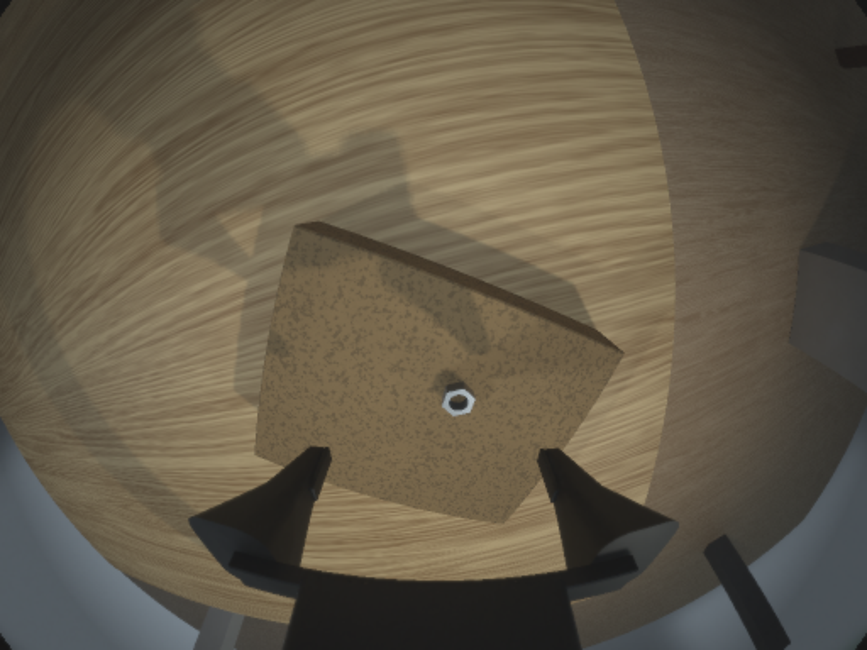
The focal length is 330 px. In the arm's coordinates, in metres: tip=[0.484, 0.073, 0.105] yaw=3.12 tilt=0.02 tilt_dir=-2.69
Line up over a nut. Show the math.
Nut: at (461, 405)
Going straight down, the gripper lands at: (433, 405)
Error right in the picture ≈ 0.012 m
Error up in the picture ≈ 0.002 m
Picture right, in the arm's axes = (cos(yaw), sin(yaw)) = (cos(3.12), sin(3.12)) = (-1.000, 0.022)
Picture up, in the arm's axes = (-sin(yaw), cos(yaw)) = (-0.022, -1.000)
Move = error right · picture right + error up · picture up = 0.012 · (-1.000, 0.022) + 0.002 · (-0.022, -1.000) = (-0.012, -0.002) m
New position = tip + move = (0.484, 0.073) + (-0.012, -0.002) = (0.472, 0.071) m
Distance to move = √((-0.012)² + (-0.002)²) = 0.012 m
Already lined up (within 0.02 m)? 0.012 < 0.02, so yes
